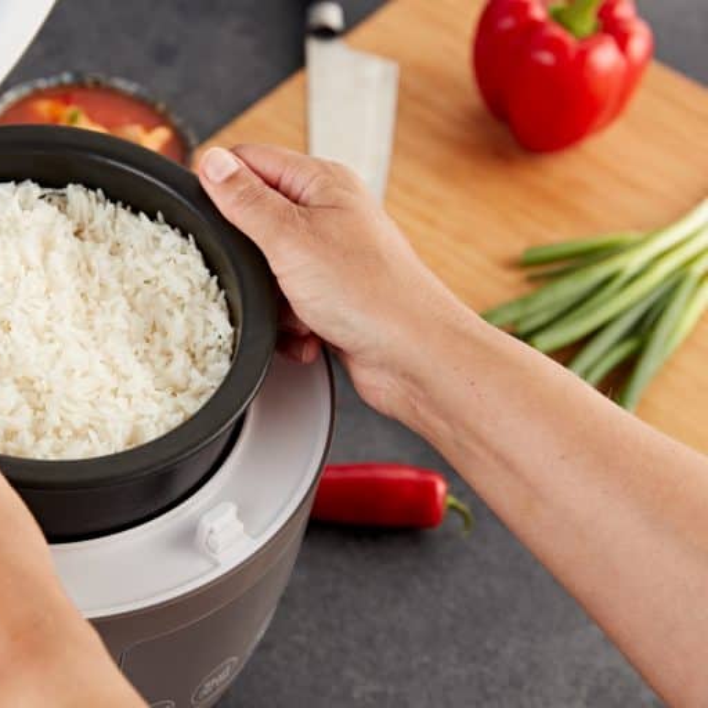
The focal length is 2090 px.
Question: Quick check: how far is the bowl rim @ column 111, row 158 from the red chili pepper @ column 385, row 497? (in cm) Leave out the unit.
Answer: 26.9

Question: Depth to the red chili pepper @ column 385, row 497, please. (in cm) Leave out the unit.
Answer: 108.0

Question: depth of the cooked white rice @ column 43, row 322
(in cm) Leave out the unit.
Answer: 88.0

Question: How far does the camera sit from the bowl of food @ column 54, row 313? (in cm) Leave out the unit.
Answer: 88.8

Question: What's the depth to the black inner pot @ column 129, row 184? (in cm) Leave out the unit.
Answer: 91.6

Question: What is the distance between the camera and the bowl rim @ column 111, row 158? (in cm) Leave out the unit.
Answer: 91.2

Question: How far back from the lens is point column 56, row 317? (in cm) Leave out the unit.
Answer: 88.6

